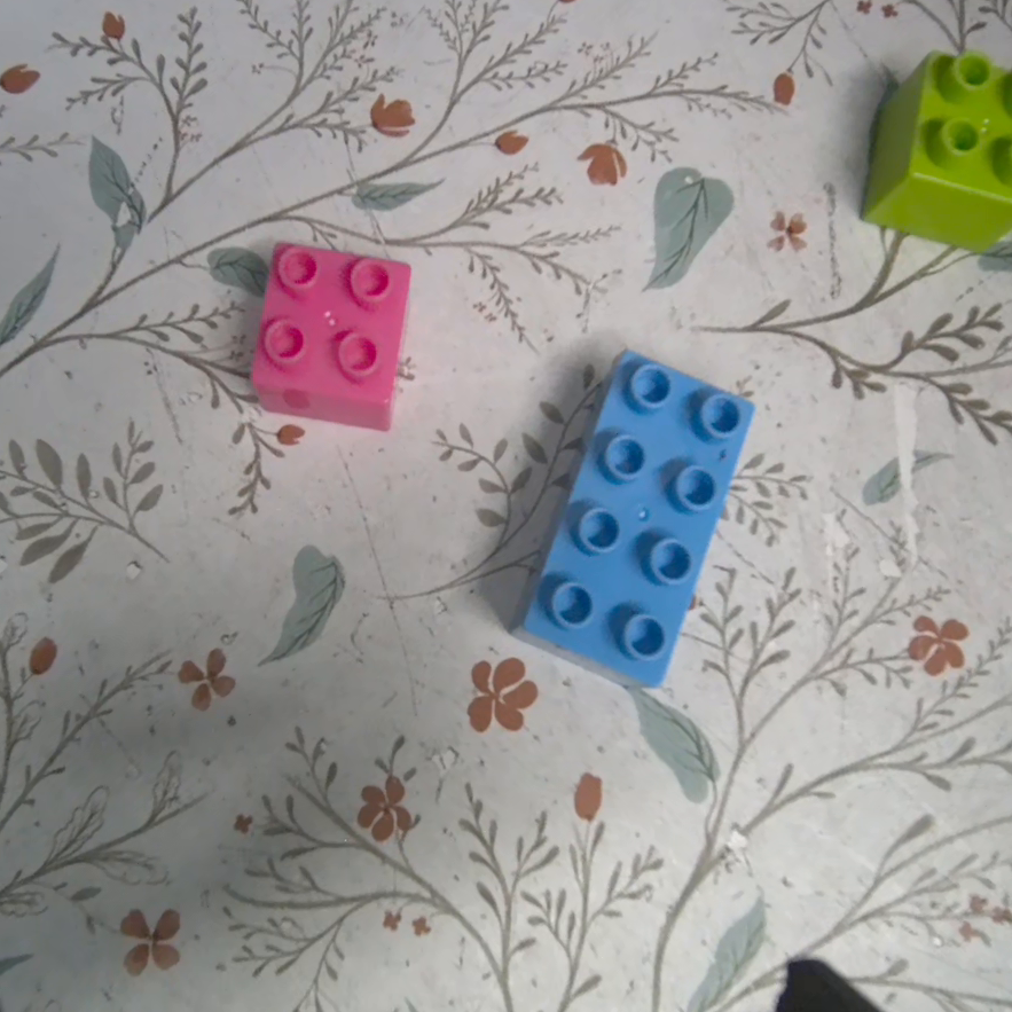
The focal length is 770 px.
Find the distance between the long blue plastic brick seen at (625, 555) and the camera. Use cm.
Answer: 16.4 centimetres, roughly.
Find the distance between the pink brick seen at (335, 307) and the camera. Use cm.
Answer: 17.2 centimetres, roughly.
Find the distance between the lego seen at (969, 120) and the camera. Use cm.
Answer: 17.6 centimetres, roughly.
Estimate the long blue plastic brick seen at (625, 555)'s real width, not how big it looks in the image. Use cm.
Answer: I'd say 3.1 centimetres.
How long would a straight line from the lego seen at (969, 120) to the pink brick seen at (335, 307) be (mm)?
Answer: About 151 millimetres apart.
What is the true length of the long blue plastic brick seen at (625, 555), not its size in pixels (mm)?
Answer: Somewhere around 64 millimetres.
